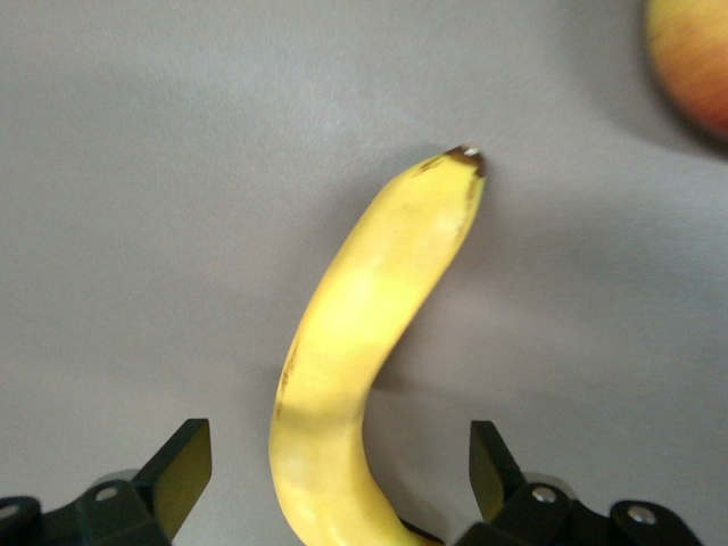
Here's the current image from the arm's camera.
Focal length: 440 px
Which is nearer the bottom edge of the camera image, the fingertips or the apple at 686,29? The fingertips
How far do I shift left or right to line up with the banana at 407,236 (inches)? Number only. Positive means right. 0.9
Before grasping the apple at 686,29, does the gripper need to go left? Nope
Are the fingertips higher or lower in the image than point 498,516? Higher
